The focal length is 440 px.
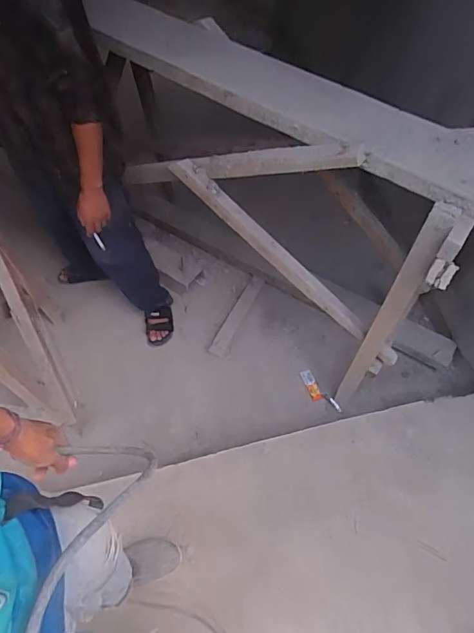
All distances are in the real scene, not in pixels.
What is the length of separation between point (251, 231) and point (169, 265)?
72.6cm

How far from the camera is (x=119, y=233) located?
1475 mm

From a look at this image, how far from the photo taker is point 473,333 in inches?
70.66

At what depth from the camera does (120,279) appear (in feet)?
5.590

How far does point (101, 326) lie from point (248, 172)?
997 millimetres

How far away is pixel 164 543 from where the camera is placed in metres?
1.263

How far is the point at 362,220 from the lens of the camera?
1610 millimetres

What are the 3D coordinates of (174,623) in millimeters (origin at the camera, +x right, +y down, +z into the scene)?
(-163, 806, 1160)

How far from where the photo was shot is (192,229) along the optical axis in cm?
213.1

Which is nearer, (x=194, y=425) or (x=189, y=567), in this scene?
(x=189, y=567)

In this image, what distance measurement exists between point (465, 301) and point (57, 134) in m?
1.607

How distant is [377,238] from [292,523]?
1.038m

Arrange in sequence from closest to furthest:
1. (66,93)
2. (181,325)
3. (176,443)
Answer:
(66,93)
(176,443)
(181,325)

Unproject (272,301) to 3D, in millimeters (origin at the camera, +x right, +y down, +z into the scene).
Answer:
(161, -69, 2020)

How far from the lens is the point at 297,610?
47.16 inches

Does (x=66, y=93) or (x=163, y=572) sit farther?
(x=163, y=572)

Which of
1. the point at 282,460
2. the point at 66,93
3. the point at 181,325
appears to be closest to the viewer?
the point at 66,93

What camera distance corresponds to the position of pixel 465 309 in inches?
71.49

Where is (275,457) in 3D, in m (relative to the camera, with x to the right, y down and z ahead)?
(0.124, 0.452, 1.411)

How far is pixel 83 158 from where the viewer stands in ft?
3.782

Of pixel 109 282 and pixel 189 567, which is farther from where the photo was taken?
pixel 109 282

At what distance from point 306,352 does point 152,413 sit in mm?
684

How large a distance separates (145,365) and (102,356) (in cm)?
19.0
